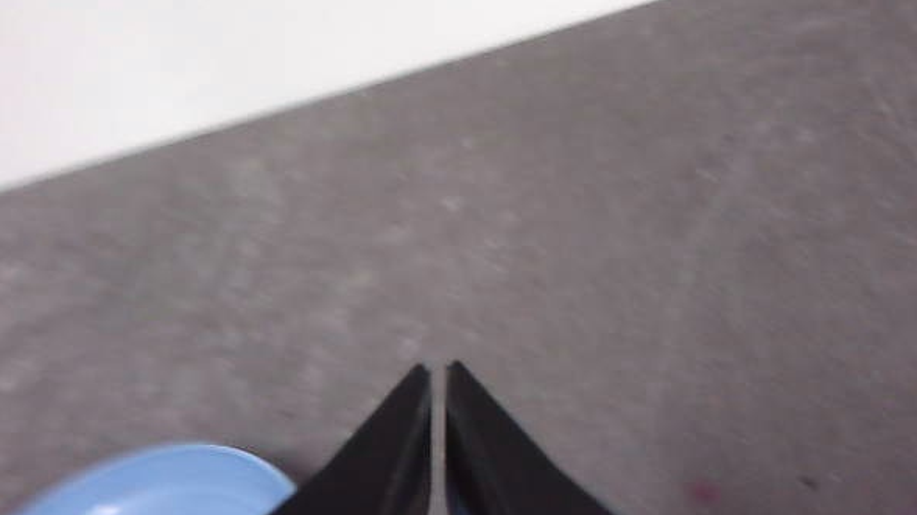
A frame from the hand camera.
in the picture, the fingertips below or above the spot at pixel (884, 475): above
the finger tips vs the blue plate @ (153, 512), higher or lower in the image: higher
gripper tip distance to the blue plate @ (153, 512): 27.1cm
